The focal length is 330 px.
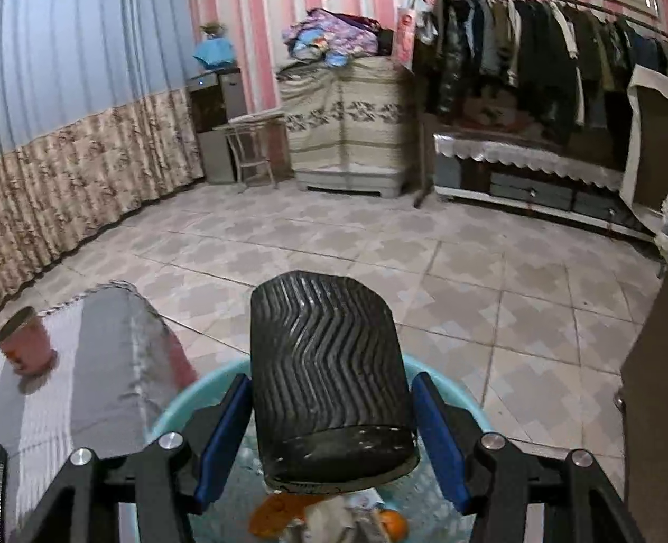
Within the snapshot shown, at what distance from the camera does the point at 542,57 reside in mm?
1062

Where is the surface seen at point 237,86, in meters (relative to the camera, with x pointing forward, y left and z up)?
(2.403, 0.828, 1.613)

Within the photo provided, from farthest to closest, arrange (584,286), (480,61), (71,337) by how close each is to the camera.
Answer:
1. (480,61)
2. (584,286)
3. (71,337)

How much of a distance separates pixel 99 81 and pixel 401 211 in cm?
249.7

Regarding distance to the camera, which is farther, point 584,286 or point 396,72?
point 396,72

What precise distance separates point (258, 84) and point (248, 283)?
79.79 inches

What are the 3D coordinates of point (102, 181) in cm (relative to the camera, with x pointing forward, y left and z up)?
(205.7, 184.3, 75.3)

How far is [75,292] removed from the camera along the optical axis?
4.653 feet

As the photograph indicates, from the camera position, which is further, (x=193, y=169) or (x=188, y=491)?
(x=193, y=169)

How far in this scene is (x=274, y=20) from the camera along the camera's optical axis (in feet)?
6.616

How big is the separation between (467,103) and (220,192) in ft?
6.512

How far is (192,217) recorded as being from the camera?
2.077m

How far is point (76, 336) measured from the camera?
0.330 m

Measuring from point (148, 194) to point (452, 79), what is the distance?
2487 millimetres

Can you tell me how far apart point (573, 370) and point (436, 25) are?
167.2 cm

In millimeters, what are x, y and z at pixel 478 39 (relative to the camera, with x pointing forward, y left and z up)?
(1168, -697, 1138)

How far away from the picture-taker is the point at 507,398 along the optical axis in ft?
2.362

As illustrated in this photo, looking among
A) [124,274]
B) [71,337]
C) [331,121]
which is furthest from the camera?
[331,121]

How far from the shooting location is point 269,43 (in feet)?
7.068

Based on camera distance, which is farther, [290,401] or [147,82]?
[147,82]

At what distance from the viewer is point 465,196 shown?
69.84 inches

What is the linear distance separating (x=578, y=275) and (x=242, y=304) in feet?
4.617

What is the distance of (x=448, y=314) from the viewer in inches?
40.25
